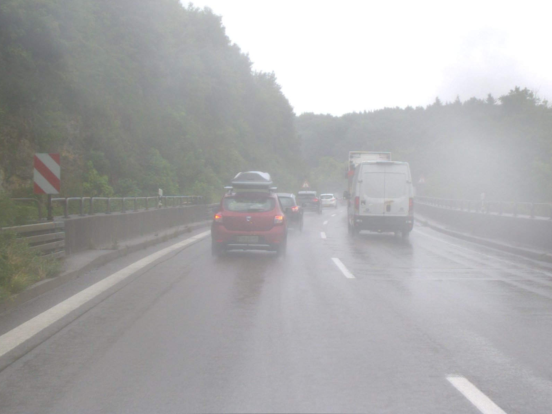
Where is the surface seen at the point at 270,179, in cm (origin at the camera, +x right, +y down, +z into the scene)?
(-13, -60, 2609)

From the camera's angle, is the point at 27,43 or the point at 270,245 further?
the point at 270,245

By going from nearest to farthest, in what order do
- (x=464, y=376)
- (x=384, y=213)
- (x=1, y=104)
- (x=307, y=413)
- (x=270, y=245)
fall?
(x=307, y=413)
(x=464, y=376)
(x=1, y=104)
(x=270, y=245)
(x=384, y=213)

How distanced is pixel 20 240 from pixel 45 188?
13.5 ft

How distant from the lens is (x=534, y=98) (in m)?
20.0

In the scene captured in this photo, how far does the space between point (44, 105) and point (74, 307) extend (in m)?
3.07

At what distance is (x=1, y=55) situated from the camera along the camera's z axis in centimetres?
1741

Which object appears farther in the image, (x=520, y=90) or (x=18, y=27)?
(x=520, y=90)

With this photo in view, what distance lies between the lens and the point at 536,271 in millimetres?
20098

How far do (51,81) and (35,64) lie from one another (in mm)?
349

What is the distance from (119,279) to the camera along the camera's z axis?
1978cm

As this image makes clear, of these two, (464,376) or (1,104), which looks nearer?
(464,376)

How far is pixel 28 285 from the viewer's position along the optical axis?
15534mm

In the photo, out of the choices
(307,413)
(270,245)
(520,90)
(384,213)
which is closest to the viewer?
(307,413)

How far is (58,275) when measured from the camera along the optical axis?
58.9 ft

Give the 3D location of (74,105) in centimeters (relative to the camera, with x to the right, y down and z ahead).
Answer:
(-305, -152, 1793)

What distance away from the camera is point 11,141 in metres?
17.8

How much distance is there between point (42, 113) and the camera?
17.8 meters

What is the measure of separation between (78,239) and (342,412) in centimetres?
1040

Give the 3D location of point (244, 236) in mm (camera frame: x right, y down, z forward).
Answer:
(-697, 639, 25831)

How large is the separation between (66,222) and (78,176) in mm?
4172

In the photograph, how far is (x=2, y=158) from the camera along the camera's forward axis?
1777 centimetres

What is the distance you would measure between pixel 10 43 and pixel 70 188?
4864 mm
